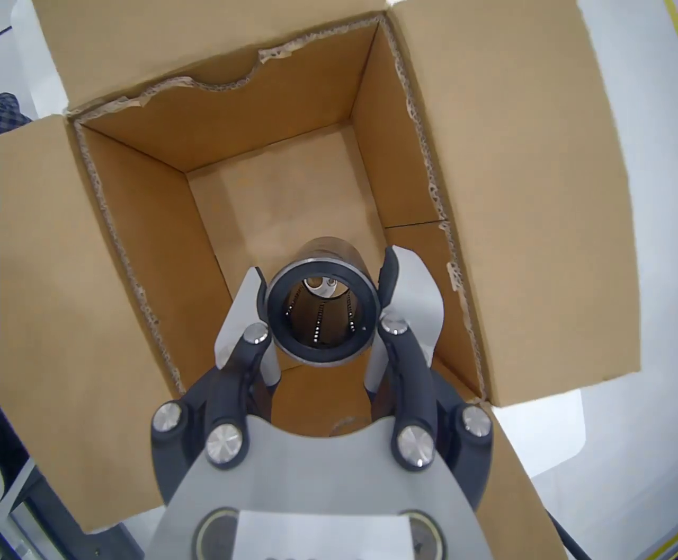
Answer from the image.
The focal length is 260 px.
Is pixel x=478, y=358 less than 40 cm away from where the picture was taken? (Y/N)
Y
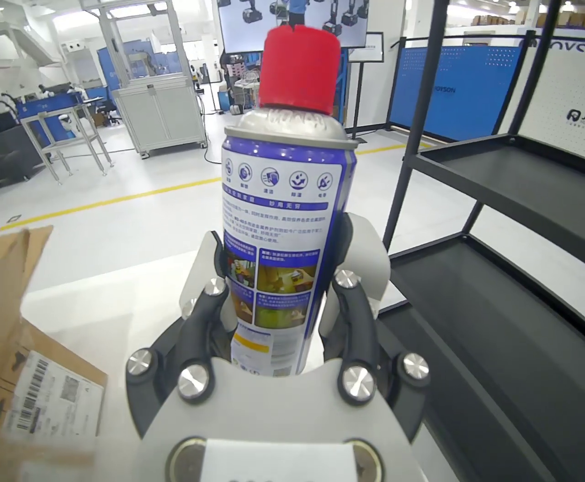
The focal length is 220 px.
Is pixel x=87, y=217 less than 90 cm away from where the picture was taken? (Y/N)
N
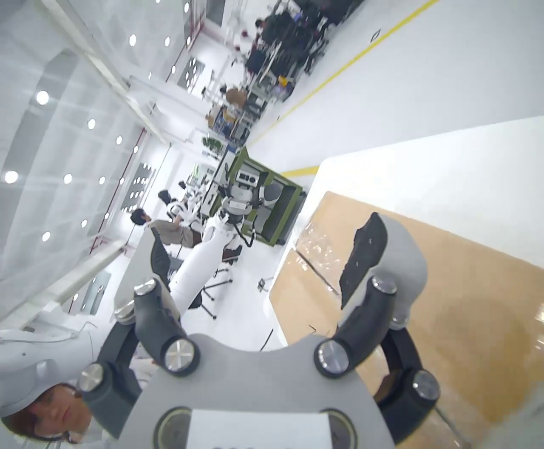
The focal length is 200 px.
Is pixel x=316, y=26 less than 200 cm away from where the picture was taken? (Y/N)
N
